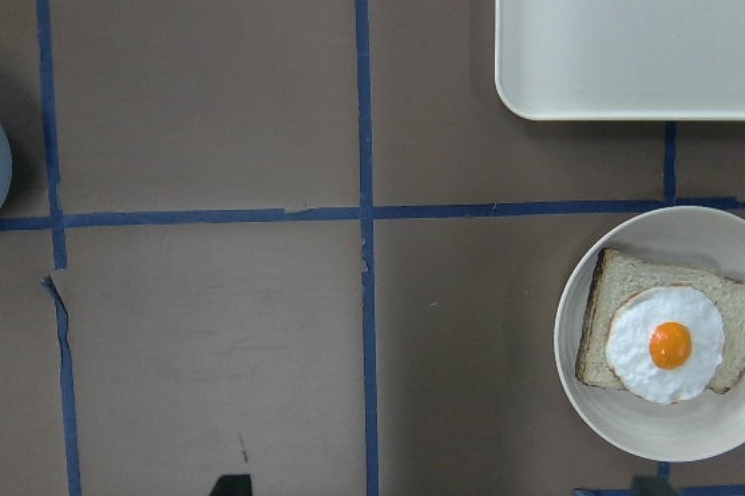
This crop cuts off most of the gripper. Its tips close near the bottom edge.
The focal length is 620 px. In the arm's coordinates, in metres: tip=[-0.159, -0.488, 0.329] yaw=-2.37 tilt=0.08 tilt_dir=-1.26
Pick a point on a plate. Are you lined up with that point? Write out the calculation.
Plate: at (701, 427)
Going straight down, the gripper lands at: (393, 322)
Error right in the image: about 0.245 m
Error up in the image: about -0.089 m
Image right, in the arm's axes = (cos(yaw), sin(yaw)) = (cos(-2.37), sin(-2.37)) = (-0.717, -0.697)
Image up, in the arm's axes = (-sin(yaw), cos(yaw)) = (0.697, -0.717)
Move = error right * image right + error up * image up = 0.245 * (-0.717, -0.697) + (-0.089) * (0.697, -0.717) = (-0.238, -0.107) m
Target = tip + move = (-0.159, -0.488) + (-0.238, -0.107) = (-0.397, -0.595) m
Length of the move = sqrt((-0.238)^2 + (-0.107)^2) = 0.261 m
Lined up (within 0.02 m)? 0.261 >= 0.02, so no
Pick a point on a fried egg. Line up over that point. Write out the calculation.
Fried egg: at (666, 338)
Going straight down, the gripper lands at: (393, 322)
Error right in the image: about 0.205 m
Error up in the image: about -0.013 m
Image right, in the arm's axes = (cos(yaw), sin(yaw)) = (cos(-2.37), sin(-2.37)) = (-0.717, -0.697)
Image up, in the arm's axes = (-sin(yaw), cos(yaw)) = (0.697, -0.717)
Move = error right * image right + error up * image up = 0.205 * (-0.717, -0.697) + (-0.013) * (0.697, -0.717) = (-0.156, -0.134) m
Target = tip + move = (-0.159, -0.488) + (-0.156, -0.134) = (-0.315, -0.622) m
Length of the move = sqrt((-0.156)^2 + (-0.134)^2) = 0.206 m
Lined up already (within 0.02 m)? 0.206 >= 0.02, so no
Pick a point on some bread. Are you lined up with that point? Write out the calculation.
Bread: at (621, 276)
Going straight down, the gripper lands at: (393, 322)
Error right in the image: about 0.174 m
Error up in the image: about 0.034 m
Image right, in the arm's axes = (cos(yaw), sin(yaw)) = (cos(-2.37), sin(-2.37)) = (-0.717, -0.697)
Image up, in the arm's axes = (-sin(yaw), cos(yaw)) = (0.697, -0.717)
Move = error right * image right + error up * image up = 0.174 * (-0.717, -0.697) + 0.034 * (0.697, -0.717) = (-0.101, -0.146) m
Target = tip + move = (-0.159, -0.488) + (-0.101, -0.146) = (-0.260, -0.634) m
Length of the move = sqrt((-0.101)^2 + (-0.146)^2) = 0.178 m
Lined up (within 0.02 m)? 0.178 >= 0.02, so no
